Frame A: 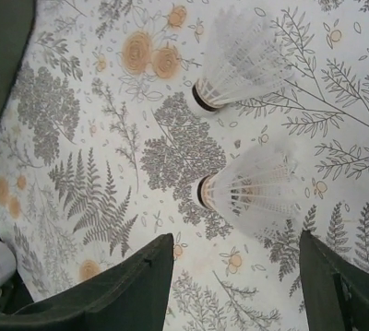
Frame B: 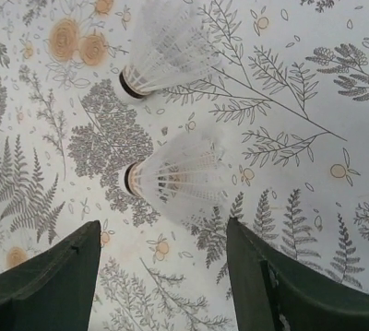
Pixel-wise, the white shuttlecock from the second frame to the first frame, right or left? Right
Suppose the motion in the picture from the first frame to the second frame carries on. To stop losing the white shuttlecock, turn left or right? Left
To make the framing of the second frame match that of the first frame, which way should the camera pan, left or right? Left
